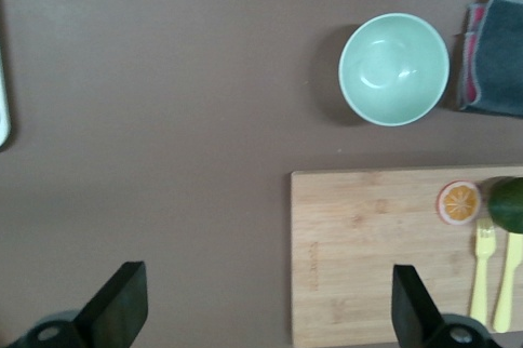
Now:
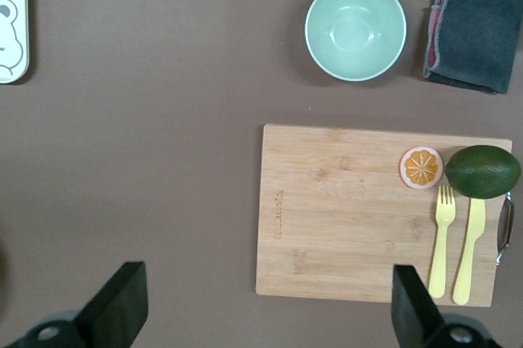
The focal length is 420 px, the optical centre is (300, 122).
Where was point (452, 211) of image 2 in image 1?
[491, 243]
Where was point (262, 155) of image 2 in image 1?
[292, 206]
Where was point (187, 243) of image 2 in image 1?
[214, 305]
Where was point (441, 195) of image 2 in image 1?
[480, 228]
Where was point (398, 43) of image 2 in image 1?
[437, 80]
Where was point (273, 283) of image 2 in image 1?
[312, 336]
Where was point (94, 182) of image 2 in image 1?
[102, 252]
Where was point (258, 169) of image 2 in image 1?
[287, 219]
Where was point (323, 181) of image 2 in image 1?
[359, 226]
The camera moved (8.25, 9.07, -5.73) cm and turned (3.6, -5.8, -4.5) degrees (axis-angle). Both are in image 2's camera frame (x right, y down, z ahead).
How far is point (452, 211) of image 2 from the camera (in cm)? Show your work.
Same point in image 1: (491, 243)
Lens distortion: small
With the camera's turn undone = (491, 243) rotated by (-3.6, 5.8, 4.5) degrees = (538, 297)
Shift in x = 538 - 452 = 86 px
Pixels from centre = 538 - 300 = 238 px
Depth = (focal length · move right - pixels from centre · move ahead) / shift = (420 · 8.25 - 238 · (-5.73)) / 86 = (3465 - (-1363.74)) / 86 = 4828.74 / 86 = 56.1 cm
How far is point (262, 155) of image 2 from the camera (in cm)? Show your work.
Same point in image 1: (292, 206)
Lens distortion: small
With the camera's turn undone = (292, 206) rotated by (-3.6, 5.8, 4.5) degrees = (327, 235)
Shift in y = 235 - 155 = 80 px
Pixels from centre = 235 - 122 = 113 px
Depth = (focal length · move down - pixels from centre · move ahead) / shift = (420 · 9.07 - 113 · (-5.73)) / 80 = (3809.4 - (-647.49)) / 80 = 4456.89 / 80 = 55.7 cm
